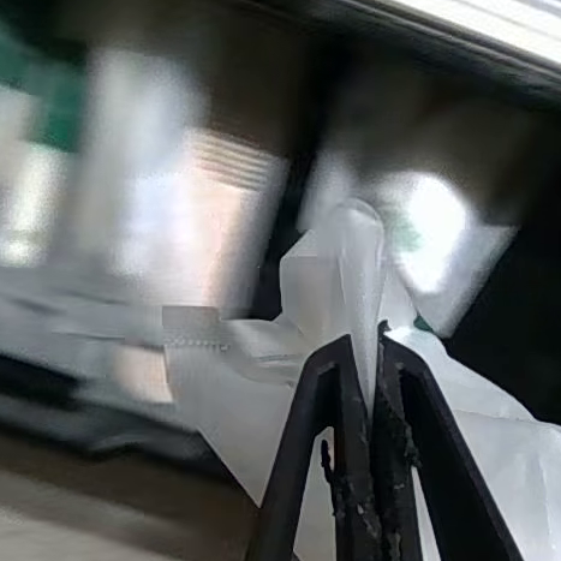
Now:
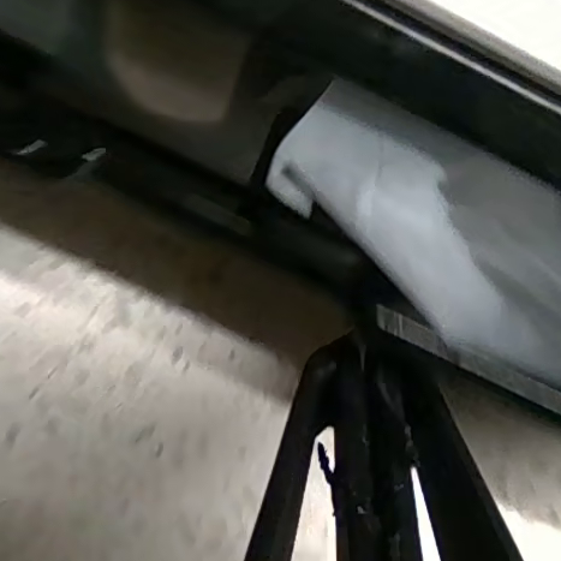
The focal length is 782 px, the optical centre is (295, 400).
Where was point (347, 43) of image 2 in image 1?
[363, 32]
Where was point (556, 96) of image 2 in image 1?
[465, 43]
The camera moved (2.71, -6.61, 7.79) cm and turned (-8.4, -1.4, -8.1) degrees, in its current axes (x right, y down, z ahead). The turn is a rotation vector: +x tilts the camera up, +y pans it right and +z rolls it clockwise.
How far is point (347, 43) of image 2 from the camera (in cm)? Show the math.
In image 1: (363, 32)
Lens distortion: small
With the camera's turn undone = (363, 32) rotated by (8.4, 1.4, 8.1) degrees = (453, -104)
Shift in y = -104 − 43 = -147 px
Pixels from centre = -104 − 400 = -504 px
Depth = (focal length × move down − pixels from centre × move ahead) / shift = (782 × (-6.61) − (-504) × 7.79) / (-147) = (-5169.02 − (-3926.16)) / (-147) = -1242.86 / (-147) = 8.5 cm
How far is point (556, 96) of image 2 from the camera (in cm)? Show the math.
In image 1: (465, 43)
Lens distortion: small
With the camera's turn undone = (465, 43) rotated by (8.4, 1.4, 8.1) degrees = (561, -77)
Shift in y = -77 − 96 = -173 px
Pixels from centre = -77 − 400 = -477 px
Depth = (focal length × move down − pixels from centre × move ahead) / shift = (782 × (-6.61) − (-477) × 7.79) / (-173) = (-5169.02 − (-3715.83)) / (-173) = -1453.19 / (-173) = 8.4 cm
